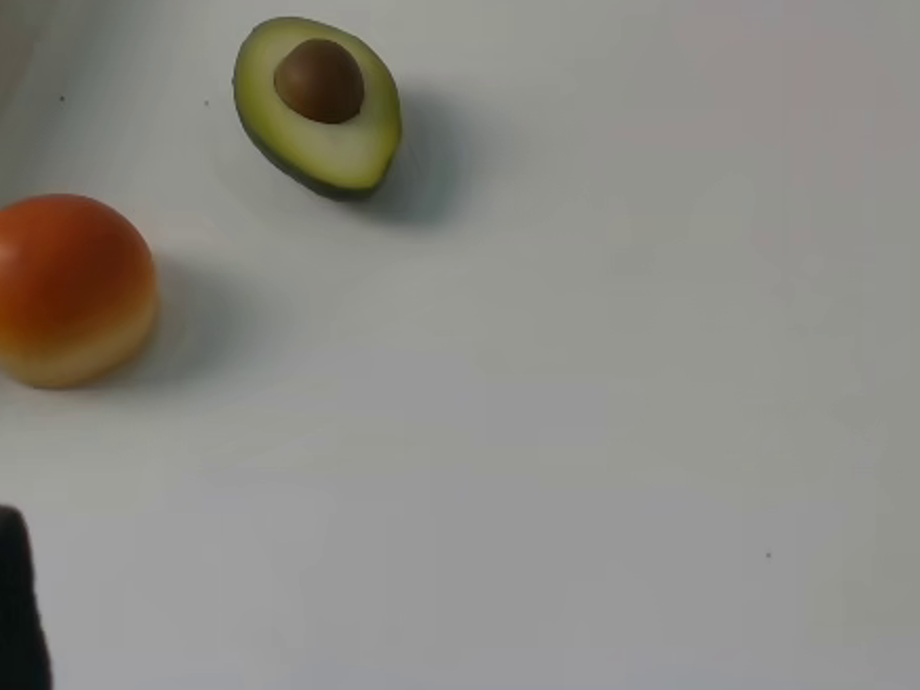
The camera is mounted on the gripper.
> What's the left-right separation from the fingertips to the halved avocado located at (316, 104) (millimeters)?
Close to 48 millimeters to the left.
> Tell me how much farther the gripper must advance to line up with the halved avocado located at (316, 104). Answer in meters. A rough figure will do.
About 0.33 meters, forward only.
